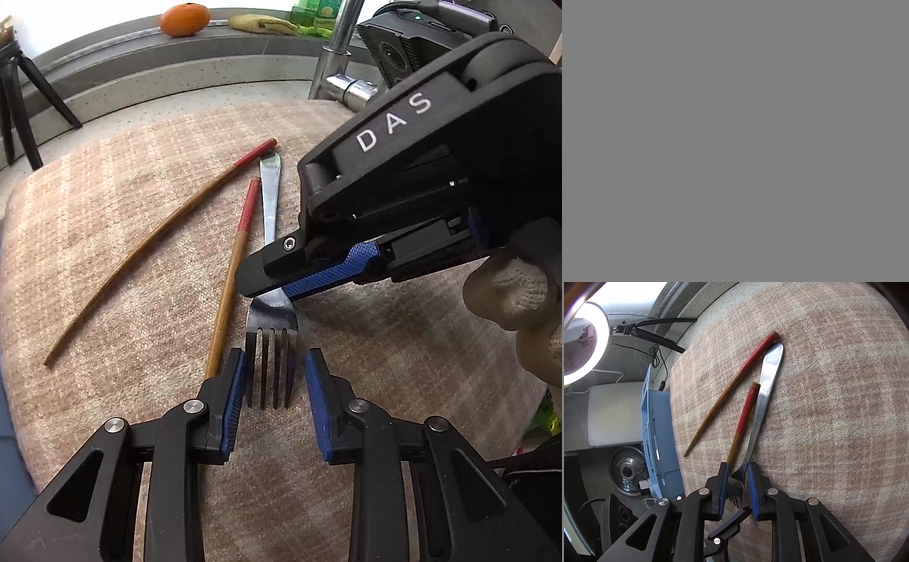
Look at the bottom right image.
Which is the closer of the two, the pot lid near (626, 472) or the fork near (766, 385)?
fork
The surface at (805, 466) and the surface at (746, 394): which is further from the camera?
surface at (746, 394)
What's the camera's distance to the surface at (821, 447), in cm? Roughly is fine. Leave out the unit.
8
distance from camera to the surface at (722, 334), in cm? Roughly is fine. Leave out the unit.
13
In terms of depth, which comes first from the camera: the surface at (785, 454) or the surface at (833, 360)?
surface at (833, 360)
distance from camera to the surface at (640, 350), in cm? Roughly is fine. Leave out the unit.
29
